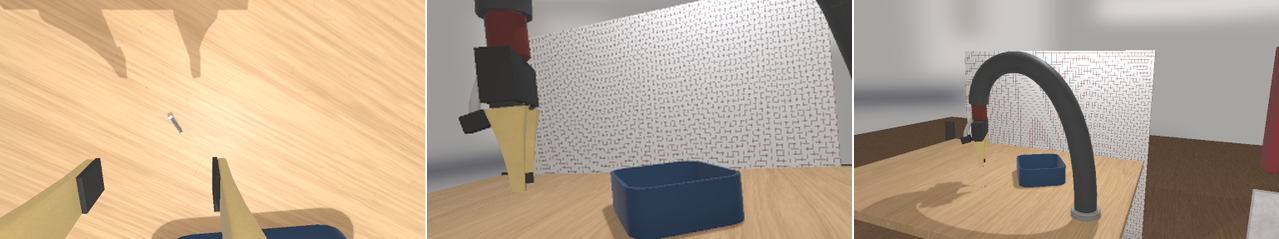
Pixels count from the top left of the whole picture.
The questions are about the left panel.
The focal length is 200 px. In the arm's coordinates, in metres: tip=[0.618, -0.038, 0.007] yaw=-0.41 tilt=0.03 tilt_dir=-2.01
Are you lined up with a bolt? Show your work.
Bolt: pixel (175, 123)
Spot straight below the gripper: (178, 113)
Offset right in the image ≈ -0.002 m
Offset up in the image ≈ -0.007 m
Image right, in the arm's axes = (cos(yaw), sin(yaw)) = (cos(-0.41), sin(-0.41)) = (0.917, -0.399)
Image up, in the arm's axes = (-sin(yaw), cos(yaw)) = (0.399, 0.917)
Move = offset right * image right + offset up * image up = -0.002 * (0.917, -0.399) + (-0.007) * (0.399, 0.917) = (-0.005, -0.006) m
Goal = tip + move = (0.618, -0.038) + (-0.005, -0.006) = (0.613, -0.044) m
Distance to move = sqrt((-0.005)^2 + (-0.006)^2) = 0.008 m
Lined up (within 0.02 m)? 0.008 < 0.02, so yes
